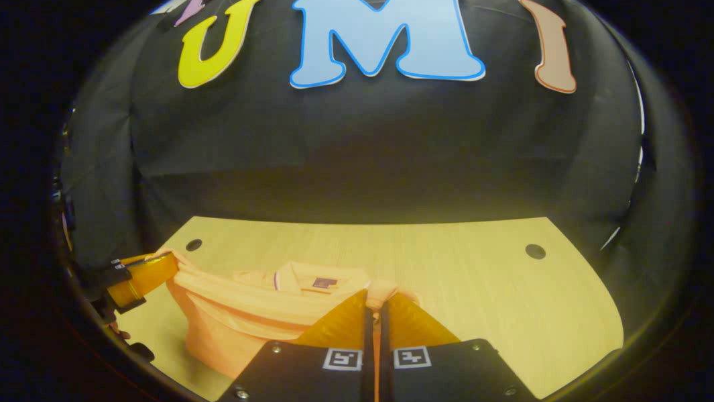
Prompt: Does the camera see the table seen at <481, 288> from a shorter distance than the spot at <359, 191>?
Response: yes

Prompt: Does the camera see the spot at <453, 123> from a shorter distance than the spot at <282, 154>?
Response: yes

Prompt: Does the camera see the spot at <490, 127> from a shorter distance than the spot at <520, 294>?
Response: no

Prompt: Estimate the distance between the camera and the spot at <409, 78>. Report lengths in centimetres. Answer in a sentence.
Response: The z-distance from the camera to the spot at <409, 78> is 30.7 centimeters.

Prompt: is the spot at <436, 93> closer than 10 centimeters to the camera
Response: no

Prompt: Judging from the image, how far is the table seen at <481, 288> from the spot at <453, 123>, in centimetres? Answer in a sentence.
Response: distance from the table seen at <481, 288> to the spot at <453, 123> is roughly 34.0 centimeters

